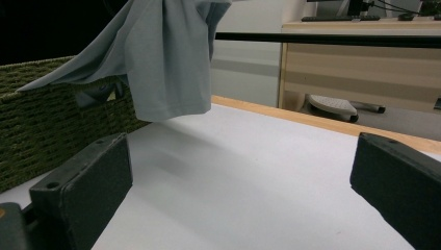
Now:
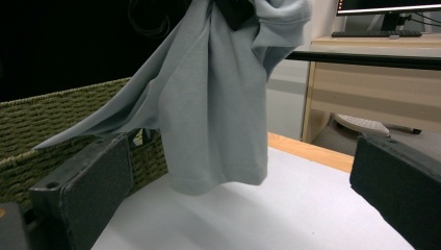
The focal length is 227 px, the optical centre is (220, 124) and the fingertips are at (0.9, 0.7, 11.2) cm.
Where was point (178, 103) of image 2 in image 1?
[139, 46]
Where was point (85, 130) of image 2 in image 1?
[61, 77]
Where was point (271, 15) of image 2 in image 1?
out of view
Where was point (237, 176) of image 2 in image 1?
[189, 109]
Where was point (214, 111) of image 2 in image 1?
[170, 58]
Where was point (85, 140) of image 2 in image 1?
[63, 88]
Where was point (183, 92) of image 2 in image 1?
[143, 38]
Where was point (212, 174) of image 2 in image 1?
[169, 107]
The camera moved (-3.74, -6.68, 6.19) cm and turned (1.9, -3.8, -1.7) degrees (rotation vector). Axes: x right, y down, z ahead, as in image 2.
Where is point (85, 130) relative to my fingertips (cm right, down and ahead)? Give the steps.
In image 1: (61, 77)
Lens distortion: small
With the camera's turn undone = (61, 77) rotated by (-1.9, 3.8, 1.7) degrees = (85, 82)
Shift in y = 82 − 130 = -48 px
Pixels from centre = 82 − 124 = -42 px
Depth = (focal length × move down − pixels from centre × move ahead) / shift = (227 × (-6.68) − (-42) × 6.19) / (-48) = (-1516.36 − (-259.98)) / (-48) = -1256.38 / (-48) = 26.2 cm
Right of the camera = (x − centre x) × depth / focal length = (85 − 220) × 26.2 / 227 = -15.6 cm
Down from the camera = (y − centre y) × depth / focal length = (130 − 124) × 26.2 / 227 = 0.7 cm
Offset = (right, down, depth) − fingertips = (-15.6, 0.7, 26.2) − (0.9, 0.7, 11.2) = (-16.5, 0.0, 15.0) cm
Between the fingers? no
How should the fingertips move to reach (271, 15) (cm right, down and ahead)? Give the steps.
In image 1: out of view, so can't triangulate
Depth by eye ≈ 15.7 cm
Right of the camera = (x − centre x) × depth / focal length = (271 − 220) × 15.7 / 227 = 3.5 cm
Down from the camera = (y − centre y) × depth / focal length = (15 − 124) × 15.7 / 227 = -7.5 cm
Offset = (right, down, depth) − fingertips = (3.5, -7.5, 15.7) − (0.9, 0.7, 11.2) = (2.6, -8.2, 4.5) cm
Between the fingers? no
